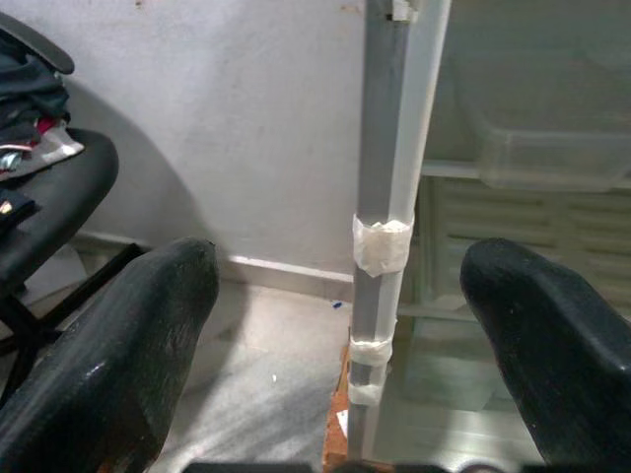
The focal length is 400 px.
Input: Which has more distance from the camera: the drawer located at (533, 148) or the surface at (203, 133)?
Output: surface at (203, 133)
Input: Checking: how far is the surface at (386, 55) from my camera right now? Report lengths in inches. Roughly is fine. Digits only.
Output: 7
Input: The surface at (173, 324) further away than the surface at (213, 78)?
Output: no
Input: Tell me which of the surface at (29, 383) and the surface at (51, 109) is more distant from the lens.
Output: surface at (51, 109)
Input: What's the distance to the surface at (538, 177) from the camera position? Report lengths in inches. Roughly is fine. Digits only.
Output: 11
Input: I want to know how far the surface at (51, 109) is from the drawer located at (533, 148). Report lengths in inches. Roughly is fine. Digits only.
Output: 28
